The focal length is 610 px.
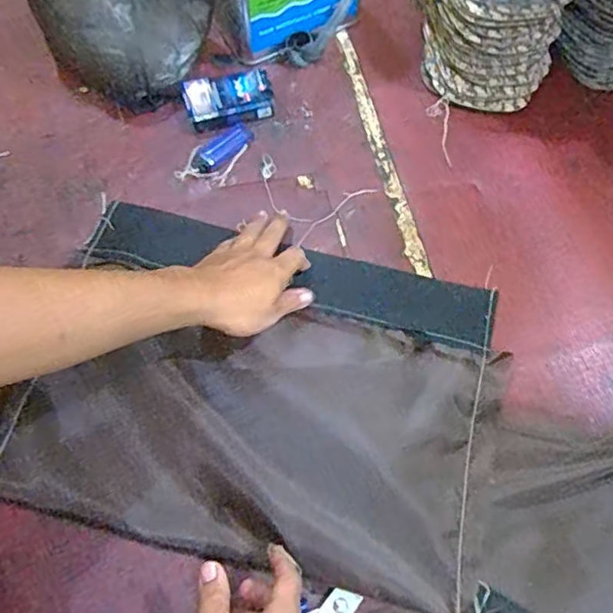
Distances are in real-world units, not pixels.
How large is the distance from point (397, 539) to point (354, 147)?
420 mm

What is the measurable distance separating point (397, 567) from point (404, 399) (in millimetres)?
147

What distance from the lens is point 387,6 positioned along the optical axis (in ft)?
2.707

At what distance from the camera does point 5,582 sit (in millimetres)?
523

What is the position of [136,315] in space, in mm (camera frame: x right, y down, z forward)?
(-123, 6, 450)

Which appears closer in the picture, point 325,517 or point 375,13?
point 325,517

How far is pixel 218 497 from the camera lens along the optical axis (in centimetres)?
54.0

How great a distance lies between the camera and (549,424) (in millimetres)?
559

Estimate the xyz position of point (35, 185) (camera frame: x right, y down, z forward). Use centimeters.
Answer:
(-30.2, -13.5, 69.9)

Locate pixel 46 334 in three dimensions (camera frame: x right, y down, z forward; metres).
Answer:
(-0.171, 0.018, 0.412)

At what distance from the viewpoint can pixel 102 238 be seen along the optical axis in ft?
2.136

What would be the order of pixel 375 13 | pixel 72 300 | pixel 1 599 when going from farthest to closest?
pixel 375 13 → pixel 1 599 → pixel 72 300

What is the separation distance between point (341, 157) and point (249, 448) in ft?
1.111

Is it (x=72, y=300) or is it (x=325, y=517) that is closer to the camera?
(x=72, y=300)

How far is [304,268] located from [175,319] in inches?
6.67

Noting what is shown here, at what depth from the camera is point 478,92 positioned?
0.710m

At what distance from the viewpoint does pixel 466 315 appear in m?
0.597

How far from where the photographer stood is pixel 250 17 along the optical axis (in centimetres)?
68.6

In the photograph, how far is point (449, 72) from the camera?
0.720 meters

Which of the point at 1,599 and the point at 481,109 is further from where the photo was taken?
the point at 481,109

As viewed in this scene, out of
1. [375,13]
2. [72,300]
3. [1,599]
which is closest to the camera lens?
[72,300]

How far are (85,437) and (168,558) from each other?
5.13 inches

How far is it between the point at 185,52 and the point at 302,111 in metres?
0.145
